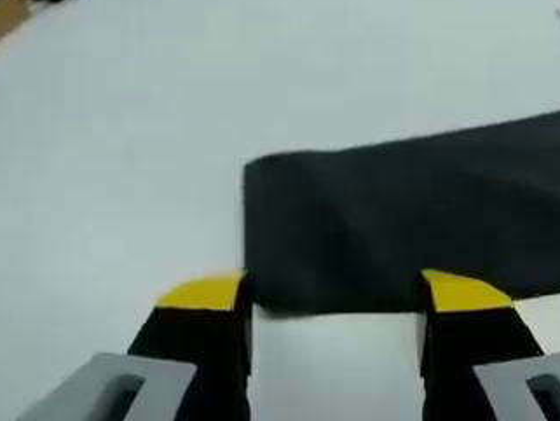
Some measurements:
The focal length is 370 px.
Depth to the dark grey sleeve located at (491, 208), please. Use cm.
14.9 centimeters

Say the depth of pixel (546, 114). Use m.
0.174 meters

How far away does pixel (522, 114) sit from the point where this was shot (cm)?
18.4 centimeters

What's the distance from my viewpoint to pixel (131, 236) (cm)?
18.6 centimeters

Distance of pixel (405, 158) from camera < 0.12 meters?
no

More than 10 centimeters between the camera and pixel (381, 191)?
yes

